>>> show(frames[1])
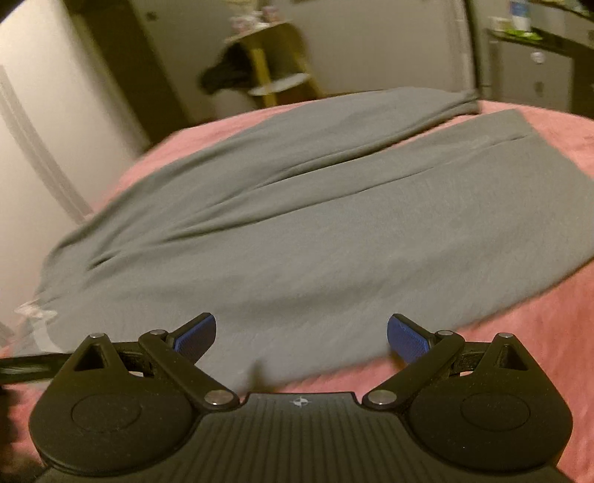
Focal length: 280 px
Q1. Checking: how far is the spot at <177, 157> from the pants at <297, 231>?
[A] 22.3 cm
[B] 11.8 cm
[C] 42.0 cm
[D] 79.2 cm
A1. [C]

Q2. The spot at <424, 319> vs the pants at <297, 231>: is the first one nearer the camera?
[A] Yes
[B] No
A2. [A]

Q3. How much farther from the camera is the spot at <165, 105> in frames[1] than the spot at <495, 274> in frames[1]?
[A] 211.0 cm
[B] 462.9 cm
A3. [A]

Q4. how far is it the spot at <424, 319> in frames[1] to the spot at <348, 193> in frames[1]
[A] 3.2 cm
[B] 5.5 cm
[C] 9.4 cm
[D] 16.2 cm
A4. [D]

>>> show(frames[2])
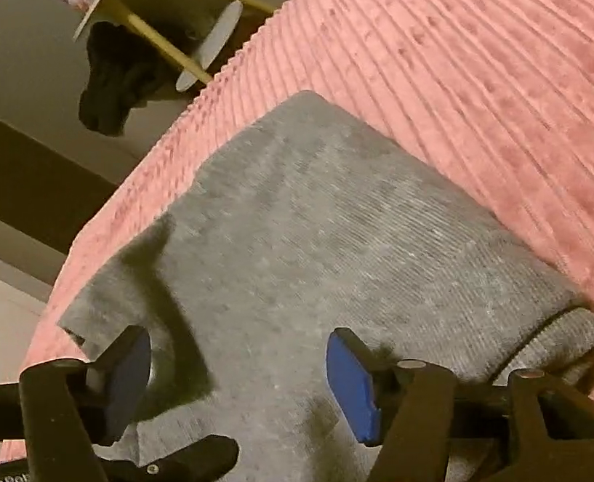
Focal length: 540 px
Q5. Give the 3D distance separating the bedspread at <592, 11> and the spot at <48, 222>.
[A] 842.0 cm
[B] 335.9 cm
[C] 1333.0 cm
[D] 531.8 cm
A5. [B]

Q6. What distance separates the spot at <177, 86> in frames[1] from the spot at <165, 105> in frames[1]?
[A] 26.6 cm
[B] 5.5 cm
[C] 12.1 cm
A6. [A]

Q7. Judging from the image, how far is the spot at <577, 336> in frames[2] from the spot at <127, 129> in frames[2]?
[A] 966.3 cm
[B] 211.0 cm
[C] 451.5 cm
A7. [B]

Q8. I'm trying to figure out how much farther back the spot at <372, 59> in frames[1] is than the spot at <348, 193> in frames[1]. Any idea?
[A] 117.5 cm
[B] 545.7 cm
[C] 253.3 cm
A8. [A]

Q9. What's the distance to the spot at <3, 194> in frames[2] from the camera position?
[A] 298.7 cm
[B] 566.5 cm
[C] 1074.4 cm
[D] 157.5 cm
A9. [A]

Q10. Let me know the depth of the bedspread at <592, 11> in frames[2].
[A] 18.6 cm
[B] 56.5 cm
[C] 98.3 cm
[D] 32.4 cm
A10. [A]

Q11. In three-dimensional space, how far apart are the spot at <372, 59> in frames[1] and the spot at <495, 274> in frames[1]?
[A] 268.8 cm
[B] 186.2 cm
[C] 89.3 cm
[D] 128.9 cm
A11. [B]

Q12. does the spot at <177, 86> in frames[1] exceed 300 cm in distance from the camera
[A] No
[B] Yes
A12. [A]

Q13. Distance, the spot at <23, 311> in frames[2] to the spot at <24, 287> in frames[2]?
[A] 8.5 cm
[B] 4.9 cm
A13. [A]

